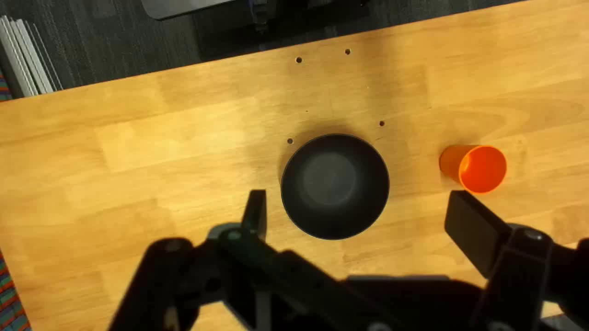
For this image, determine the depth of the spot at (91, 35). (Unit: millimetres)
approximately 1194 millimetres

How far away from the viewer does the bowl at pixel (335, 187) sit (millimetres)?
approximately 591 millimetres

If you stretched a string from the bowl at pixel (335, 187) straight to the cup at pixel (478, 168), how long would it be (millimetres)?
approximately 249 millimetres

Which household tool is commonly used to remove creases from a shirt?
An iron

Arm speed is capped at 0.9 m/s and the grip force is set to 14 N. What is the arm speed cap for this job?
0.9 m/s

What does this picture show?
A wooden table seen from above with a black bowl and an orange cup on it, and a black gripper reaching in from the bottom edge.

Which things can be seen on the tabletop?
A bowl and a cup

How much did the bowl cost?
Can't tell from the photo

